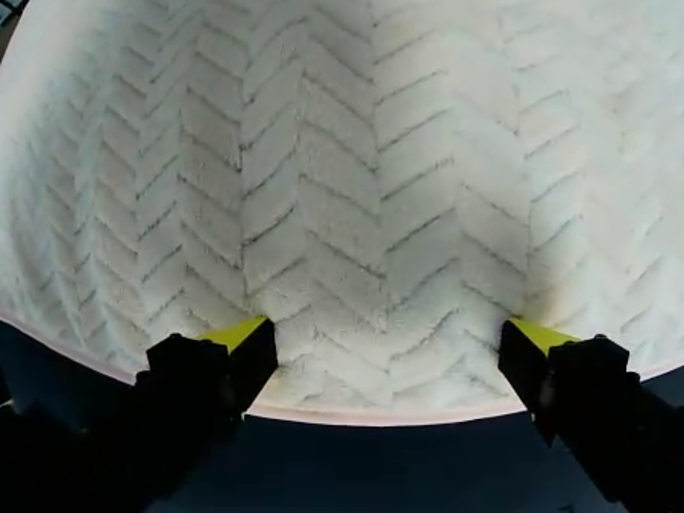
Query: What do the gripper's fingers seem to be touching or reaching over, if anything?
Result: The edge of the white textured fabric
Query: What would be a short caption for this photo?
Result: Gripper over white chevron-textured fabric
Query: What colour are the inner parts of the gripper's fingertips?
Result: Yellow
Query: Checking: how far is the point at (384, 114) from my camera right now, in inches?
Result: 3.9in
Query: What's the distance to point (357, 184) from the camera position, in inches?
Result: 4.0in
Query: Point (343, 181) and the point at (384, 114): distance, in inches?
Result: 1.1in
